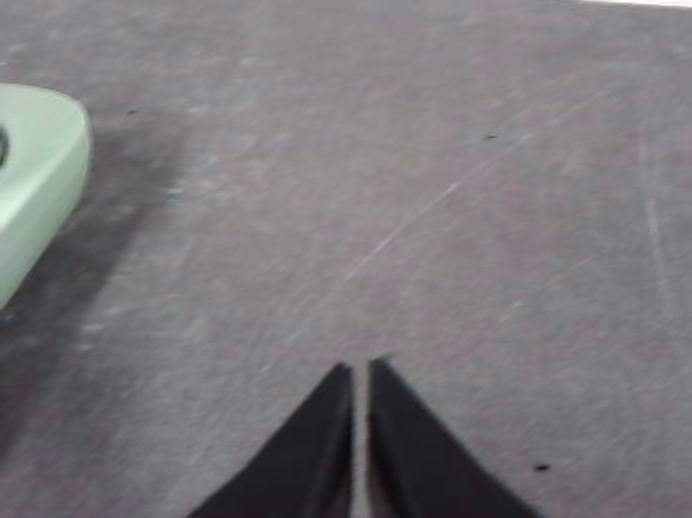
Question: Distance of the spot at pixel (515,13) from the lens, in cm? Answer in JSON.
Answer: {"value_cm": 63.7}

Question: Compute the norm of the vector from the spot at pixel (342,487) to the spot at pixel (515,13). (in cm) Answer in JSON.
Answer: {"value_cm": 61.0}

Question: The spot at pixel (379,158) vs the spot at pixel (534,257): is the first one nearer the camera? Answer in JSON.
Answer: {"value": false}

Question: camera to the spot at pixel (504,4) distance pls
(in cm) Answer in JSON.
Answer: {"value_cm": 65.7}

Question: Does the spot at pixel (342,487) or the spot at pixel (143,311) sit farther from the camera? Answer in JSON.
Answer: {"value": "spot at pixel (143,311)"}

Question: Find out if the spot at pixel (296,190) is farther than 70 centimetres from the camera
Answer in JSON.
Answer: {"value": false}

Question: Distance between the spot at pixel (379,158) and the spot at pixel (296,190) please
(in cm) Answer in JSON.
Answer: {"value_cm": 6.0}

